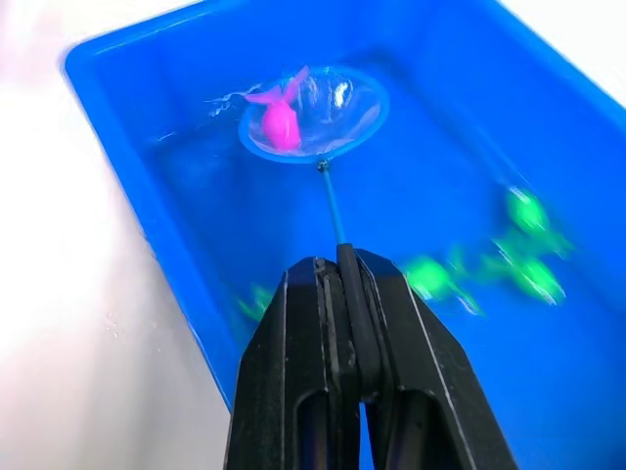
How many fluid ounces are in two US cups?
16 fluid ounces
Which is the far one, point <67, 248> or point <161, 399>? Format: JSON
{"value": "point <67, 248>"}
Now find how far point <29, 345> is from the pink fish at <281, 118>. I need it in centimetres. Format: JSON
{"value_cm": 16.0}
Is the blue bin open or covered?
The blue bin is open at the top.
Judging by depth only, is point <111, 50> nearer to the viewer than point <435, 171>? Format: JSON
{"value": true}
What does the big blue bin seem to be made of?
Plastic
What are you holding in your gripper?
The handle of a small net
